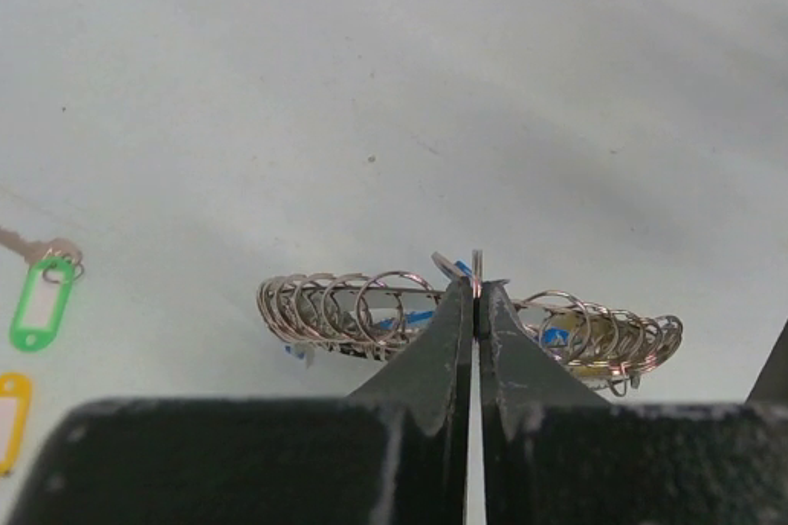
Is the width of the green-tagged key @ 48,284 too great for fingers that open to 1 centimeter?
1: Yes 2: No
1
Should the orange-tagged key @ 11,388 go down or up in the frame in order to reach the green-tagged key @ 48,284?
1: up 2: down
1
